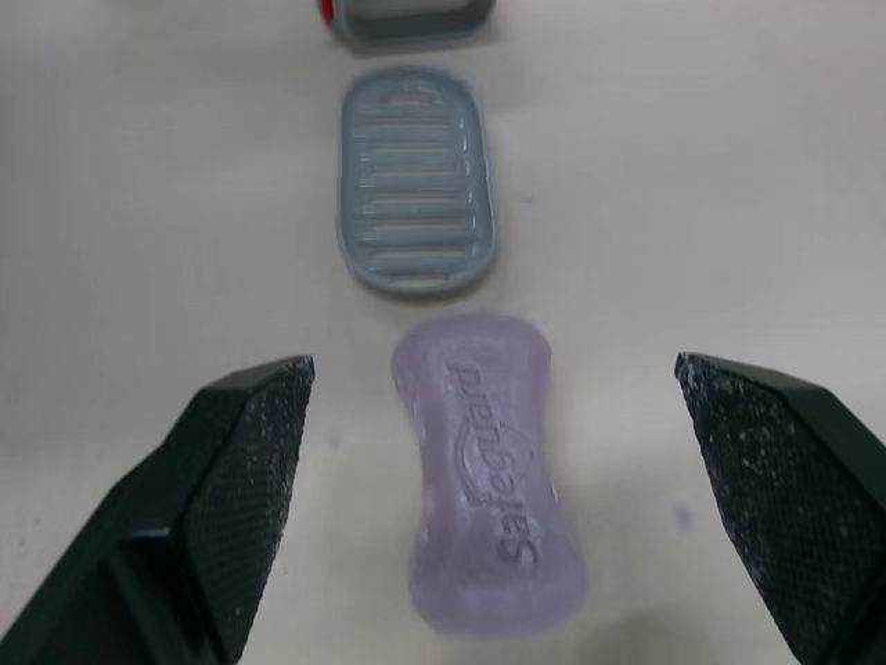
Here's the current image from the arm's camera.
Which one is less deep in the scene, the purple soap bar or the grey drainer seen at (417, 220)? Looking at the purple soap bar and the grey drainer seen at (417, 220), the camera sits closer to the purple soap bar.
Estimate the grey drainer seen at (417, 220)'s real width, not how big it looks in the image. The grey drainer seen at (417, 220) is roughly 5.1 centimetres across.
